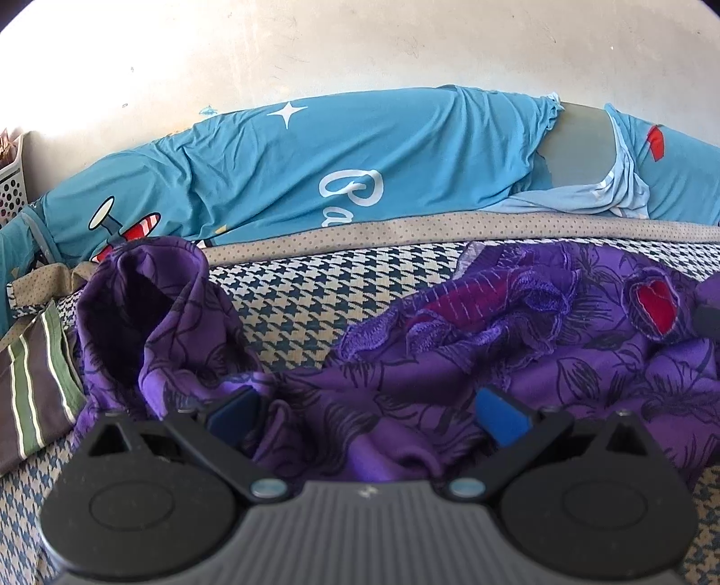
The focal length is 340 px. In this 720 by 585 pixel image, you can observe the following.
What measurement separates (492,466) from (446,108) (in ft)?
1.300

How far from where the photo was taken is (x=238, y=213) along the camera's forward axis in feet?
1.298

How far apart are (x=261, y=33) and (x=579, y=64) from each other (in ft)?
1.583

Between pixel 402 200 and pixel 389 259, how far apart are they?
0.086 metres

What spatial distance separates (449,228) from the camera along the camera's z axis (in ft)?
1.224

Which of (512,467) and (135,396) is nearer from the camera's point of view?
(512,467)

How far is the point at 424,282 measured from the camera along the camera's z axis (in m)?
0.320

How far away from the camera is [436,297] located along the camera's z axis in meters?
0.256

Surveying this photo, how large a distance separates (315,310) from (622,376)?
268 millimetres

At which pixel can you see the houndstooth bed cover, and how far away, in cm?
(306, 297), 32.2 cm

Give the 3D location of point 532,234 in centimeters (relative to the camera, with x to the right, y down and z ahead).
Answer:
(19.7, -9.0, 36.2)

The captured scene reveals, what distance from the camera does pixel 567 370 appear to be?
20.8 cm

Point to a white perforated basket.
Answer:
(11, 189)

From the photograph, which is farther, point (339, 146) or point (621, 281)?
point (339, 146)

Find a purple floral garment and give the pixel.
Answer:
(518, 360)

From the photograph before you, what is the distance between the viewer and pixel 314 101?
0.355 metres

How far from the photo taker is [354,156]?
1.209ft

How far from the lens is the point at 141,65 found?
0.334 meters

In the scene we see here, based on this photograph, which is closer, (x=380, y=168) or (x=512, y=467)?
(x=512, y=467)

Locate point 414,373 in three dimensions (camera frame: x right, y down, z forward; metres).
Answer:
(0.029, 0.039, 0.202)
